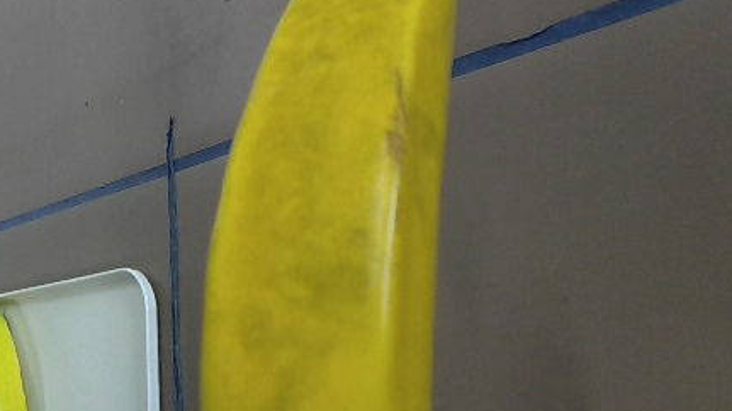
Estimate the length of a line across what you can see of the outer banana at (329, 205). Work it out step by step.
Real size: about 3.7 cm
Opposite edges: (221, 200), (438, 211)
Size in pixels = sqrt((438 - 221)^2 + (211 - 200)^2) = 217 px
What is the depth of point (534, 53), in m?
0.387
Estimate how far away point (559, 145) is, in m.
0.370
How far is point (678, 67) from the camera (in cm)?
33.5
